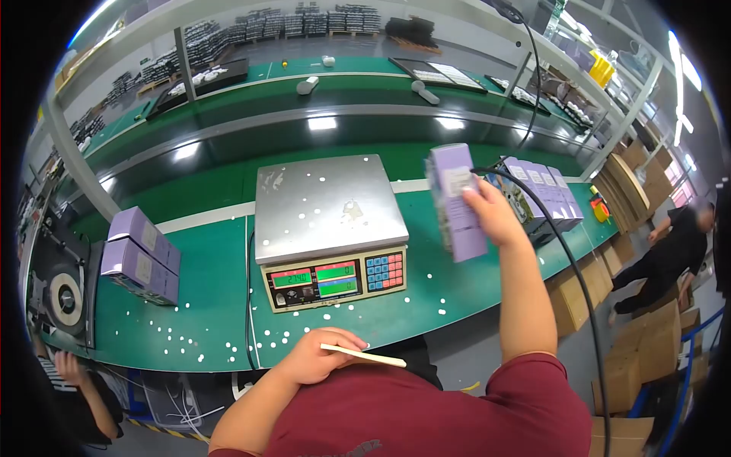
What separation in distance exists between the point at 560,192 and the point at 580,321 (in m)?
0.800

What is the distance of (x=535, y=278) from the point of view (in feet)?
1.068

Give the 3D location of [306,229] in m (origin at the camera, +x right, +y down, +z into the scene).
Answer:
(-0.118, -0.016, 0.403)

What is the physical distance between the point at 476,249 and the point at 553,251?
47.1 centimetres

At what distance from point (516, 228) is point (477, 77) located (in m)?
1.627

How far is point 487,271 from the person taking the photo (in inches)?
21.11

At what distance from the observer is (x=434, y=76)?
107.1cm

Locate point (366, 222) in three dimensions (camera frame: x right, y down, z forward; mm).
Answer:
(-13, -29, 426)

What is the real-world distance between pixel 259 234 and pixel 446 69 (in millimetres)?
1518

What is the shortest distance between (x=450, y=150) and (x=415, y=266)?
0.869ft

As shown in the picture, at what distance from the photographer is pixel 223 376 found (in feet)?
1.539

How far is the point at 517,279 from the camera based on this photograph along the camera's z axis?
1.105ft

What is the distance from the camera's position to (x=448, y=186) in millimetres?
365

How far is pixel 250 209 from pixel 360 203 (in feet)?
0.903

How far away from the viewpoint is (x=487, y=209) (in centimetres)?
34.1

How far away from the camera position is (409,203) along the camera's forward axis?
23.28 inches

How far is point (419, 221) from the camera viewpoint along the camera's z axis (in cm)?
57.0

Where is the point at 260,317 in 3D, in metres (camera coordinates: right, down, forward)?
(-0.222, 0.155, 0.402)
